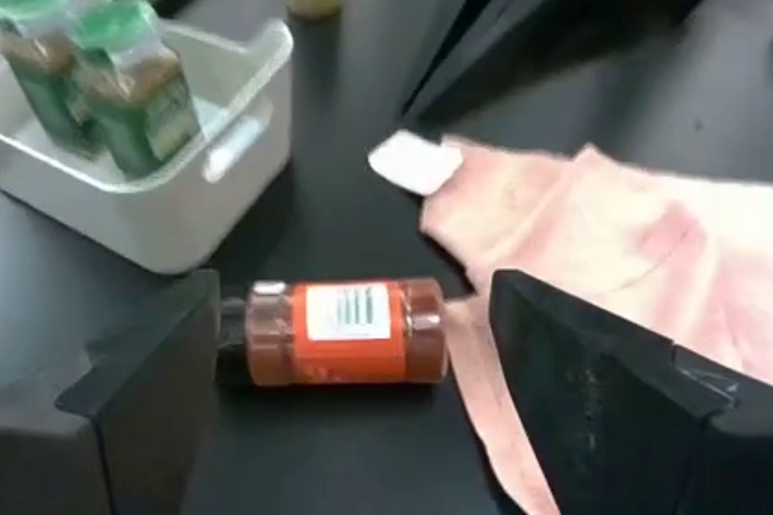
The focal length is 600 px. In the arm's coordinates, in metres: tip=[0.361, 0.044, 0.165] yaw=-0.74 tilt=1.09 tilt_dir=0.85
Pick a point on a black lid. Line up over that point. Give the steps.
Black lid: pixel (234, 302)
Going straight down, the gripper lands: below the picture
Gap right in the picture: about -0.049 m
Gap up in the picture: about 0.084 m
Picture right, in the arm's axes = (cos(yaw), sin(yaw)) = (cos(-0.74), sin(-0.74)) = (0.738, -0.674)
Picture up, in the arm's axes = (-sin(yaw), cos(yaw)) = (0.674, 0.738)
Move = gap right * picture right + gap up * picture up = -0.049 * (0.738, -0.674) + 0.084 * (0.674, 0.738) = (0.020, 0.095) m
New position = tip + move = (0.361, 0.044) + (0.020, 0.095) = (0.381, 0.139) m
Length of the move = sqrt(0.020^2 + 0.095^2) = 0.097 m
Lined up before moving (within 0.02 m)? 0.097 >= 0.02, so no
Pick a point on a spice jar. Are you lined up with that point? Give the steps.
Spice jar: pixel (133, 83)
Going straight down, the gripper lands: below the picture
Gap right in the picture: about -0.099 m
Gap up in the picture: about 0.180 m
Picture right, in the arm's axes = (cos(yaw), sin(yaw)) = (cos(-0.74), sin(-0.74)) = (0.738, -0.674)
Picture up, in the arm's axes = (-sin(yaw), cos(yaw)) = (0.674, 0.738)
Move = gap right * picture right + gap up * picture up = -0.099 * (0.738, -0.674) + 0.180 * (0.674, 0.738) = (0.048, 0.200) m
New position = tip + move = (0.361, 0.044) + (0.048, 0.200) = (0.409, 0.244) m
Length of the move = sqrt(0.048^2 + 0.200^2) = 0.206 m
Lined up (within 0.02 m)? 0.206 >= 0.02, so no
